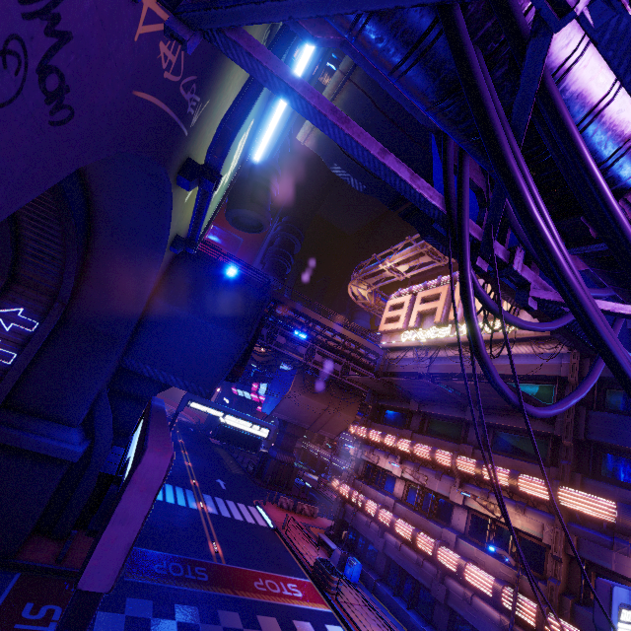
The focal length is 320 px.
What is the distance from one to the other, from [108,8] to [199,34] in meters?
0.69

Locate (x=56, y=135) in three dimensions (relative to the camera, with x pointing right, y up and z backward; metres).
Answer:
(-2.26, 1.57, -2.76)

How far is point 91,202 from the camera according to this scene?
10180 mm

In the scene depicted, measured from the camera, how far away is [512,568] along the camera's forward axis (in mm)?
14430

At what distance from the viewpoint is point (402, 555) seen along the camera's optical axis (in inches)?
757

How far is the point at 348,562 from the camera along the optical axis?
67.8 ft

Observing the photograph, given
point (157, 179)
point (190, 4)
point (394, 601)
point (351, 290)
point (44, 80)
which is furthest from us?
point (351, 290)

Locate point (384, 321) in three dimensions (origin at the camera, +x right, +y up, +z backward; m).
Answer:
(6.45, -0.60, -29.72)

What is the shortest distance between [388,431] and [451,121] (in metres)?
25.1

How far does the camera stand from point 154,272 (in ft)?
41.4

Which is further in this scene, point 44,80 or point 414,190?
point 414,190

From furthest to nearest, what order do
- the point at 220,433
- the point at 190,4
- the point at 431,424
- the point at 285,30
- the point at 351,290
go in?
the point at 351,290 → the point at 431,424 → the point at 220,433 → the point at 285,30 → the point at 190,4

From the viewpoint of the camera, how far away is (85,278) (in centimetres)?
1297

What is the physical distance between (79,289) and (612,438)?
2359 cm

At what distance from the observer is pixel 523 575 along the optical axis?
14.0m

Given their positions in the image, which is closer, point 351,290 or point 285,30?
point 285,30

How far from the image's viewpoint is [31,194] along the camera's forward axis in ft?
9.32

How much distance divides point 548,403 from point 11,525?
24.3 metres

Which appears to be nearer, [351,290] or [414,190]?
[414,190]

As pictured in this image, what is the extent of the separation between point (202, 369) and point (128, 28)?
15801mm

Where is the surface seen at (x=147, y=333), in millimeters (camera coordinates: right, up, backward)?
(-8338, -905, -15648)

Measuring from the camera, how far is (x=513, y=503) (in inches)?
612

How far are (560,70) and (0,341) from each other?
1746 centimetres
